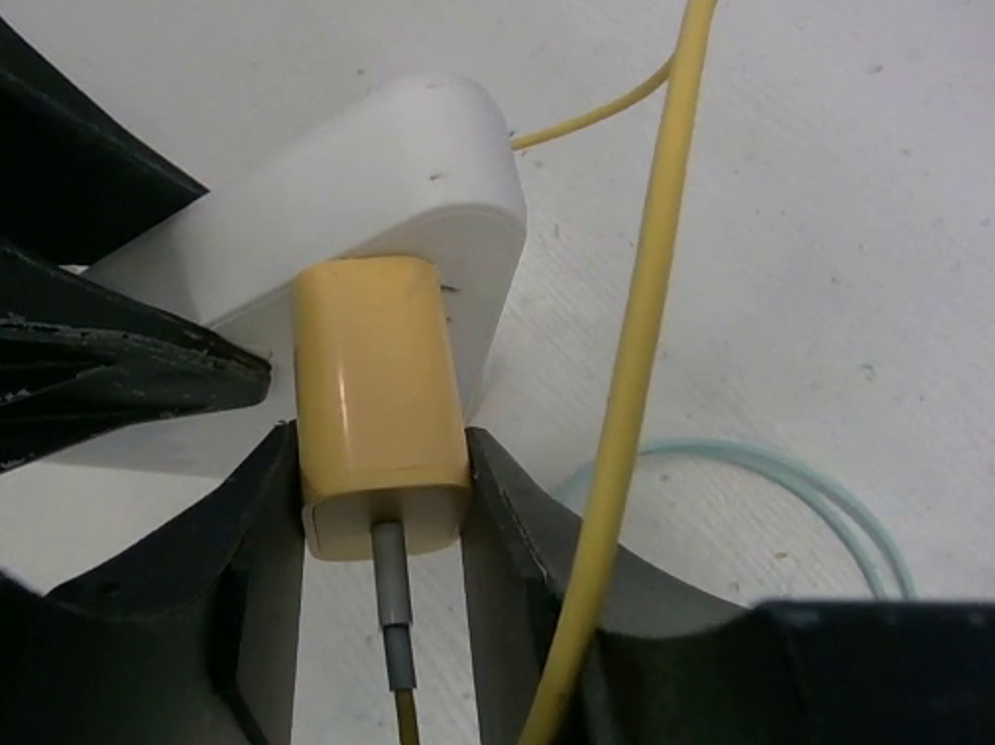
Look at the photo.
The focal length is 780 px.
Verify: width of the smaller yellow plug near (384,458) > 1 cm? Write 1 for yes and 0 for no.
1
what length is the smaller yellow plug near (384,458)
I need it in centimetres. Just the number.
4.4
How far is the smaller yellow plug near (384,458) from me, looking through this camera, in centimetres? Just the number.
11.9
